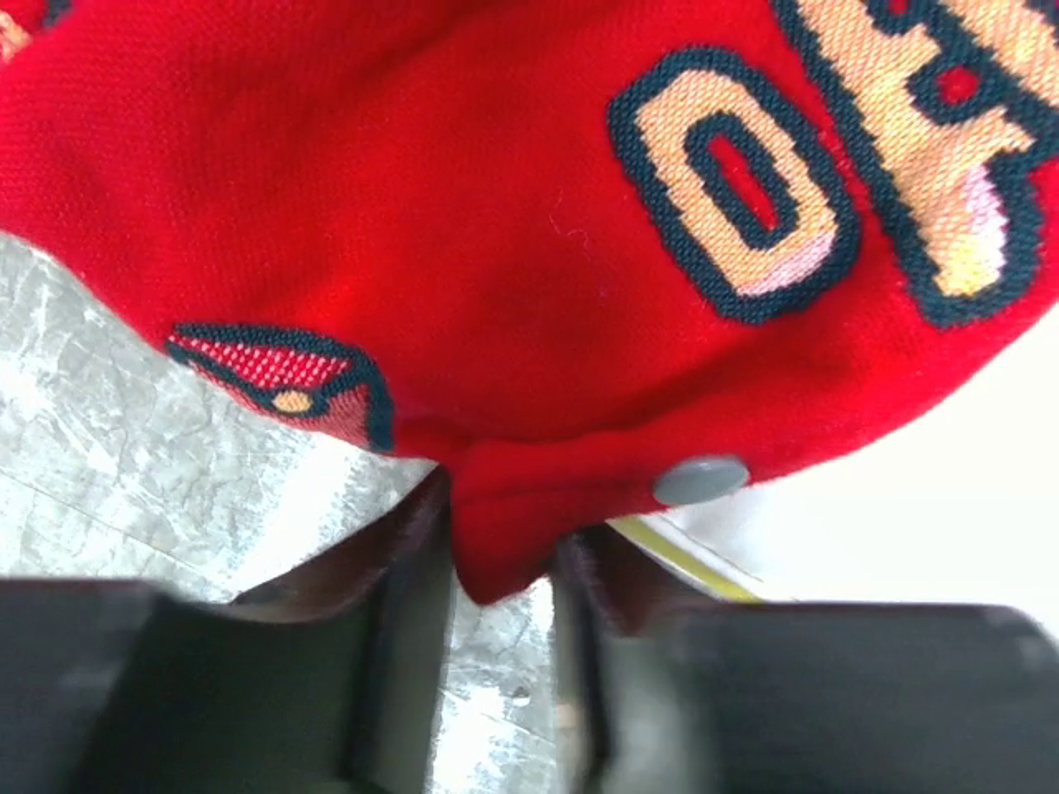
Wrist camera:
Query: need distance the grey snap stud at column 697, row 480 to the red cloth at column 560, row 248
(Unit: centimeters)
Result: Best guess: 4.2 centimeters.
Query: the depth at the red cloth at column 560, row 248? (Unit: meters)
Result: 0.100 meters from the camera.
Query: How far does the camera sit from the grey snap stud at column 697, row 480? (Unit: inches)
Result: Close to 4.0 inches.
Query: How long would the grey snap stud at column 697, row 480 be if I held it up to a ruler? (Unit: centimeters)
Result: My estimate is 1.5 centimeters.
